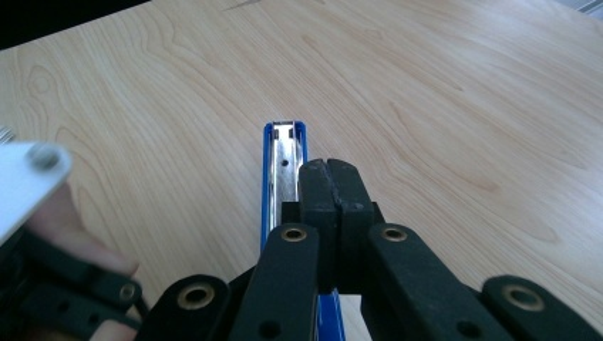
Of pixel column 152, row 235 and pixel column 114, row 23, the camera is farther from pixel column 114, row 23.
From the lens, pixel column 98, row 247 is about 11.4 cm away.
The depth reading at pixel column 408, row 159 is 21.5 cm.
